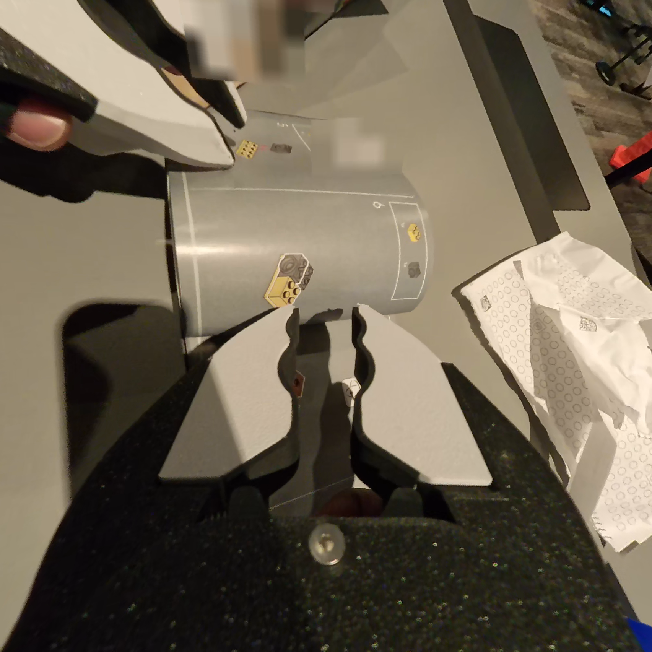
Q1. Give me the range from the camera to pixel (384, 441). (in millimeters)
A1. 70 mm.

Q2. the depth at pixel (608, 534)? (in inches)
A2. 8.9 in.

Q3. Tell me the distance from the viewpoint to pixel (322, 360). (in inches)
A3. 6.9 in.

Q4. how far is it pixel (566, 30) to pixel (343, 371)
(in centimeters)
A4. 422.9 cm.

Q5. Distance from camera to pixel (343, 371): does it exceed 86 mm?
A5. Yes.

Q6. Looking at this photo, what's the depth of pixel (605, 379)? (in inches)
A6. 7.7 in.

